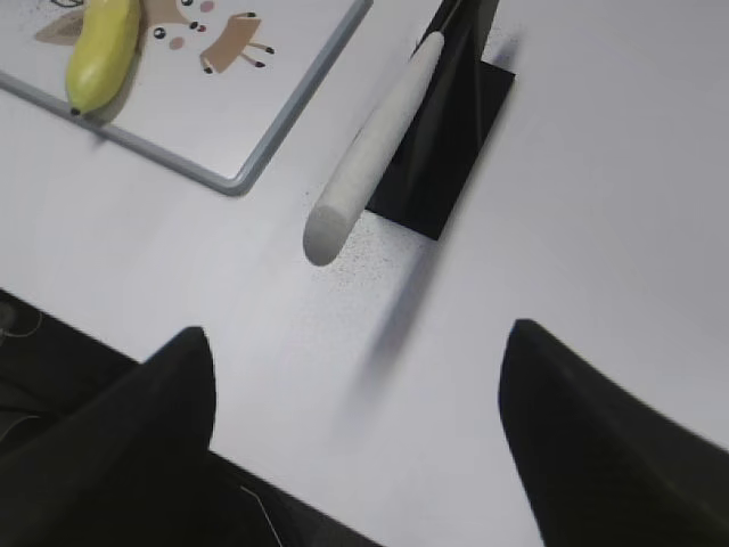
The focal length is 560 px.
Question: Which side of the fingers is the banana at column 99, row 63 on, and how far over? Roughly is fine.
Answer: Left 7 in

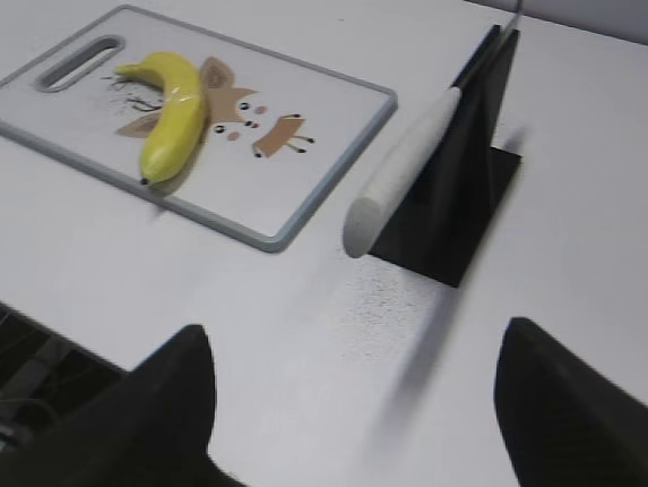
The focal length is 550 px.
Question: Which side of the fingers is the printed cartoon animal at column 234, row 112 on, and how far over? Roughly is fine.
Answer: Left 4 in

